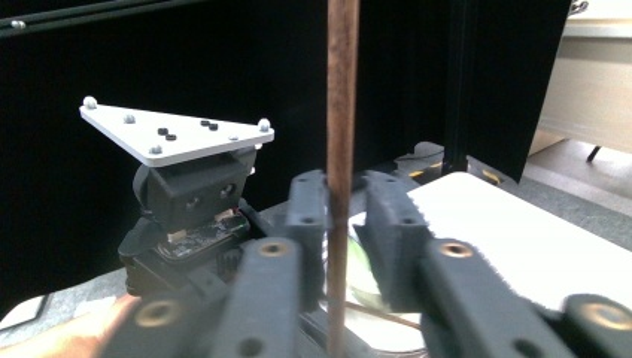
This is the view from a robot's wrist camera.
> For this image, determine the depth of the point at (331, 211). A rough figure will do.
The depth is 0.10 m.
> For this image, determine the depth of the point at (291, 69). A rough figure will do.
The depth is 1.27 m.
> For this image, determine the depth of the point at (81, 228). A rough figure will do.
The depth is 1.17 m.
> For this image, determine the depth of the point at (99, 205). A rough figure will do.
The depth is 1.16 m.
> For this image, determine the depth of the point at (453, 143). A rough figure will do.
The depth is 1.62 m.
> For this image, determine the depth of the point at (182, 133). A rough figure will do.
The depth is 0.14 m.
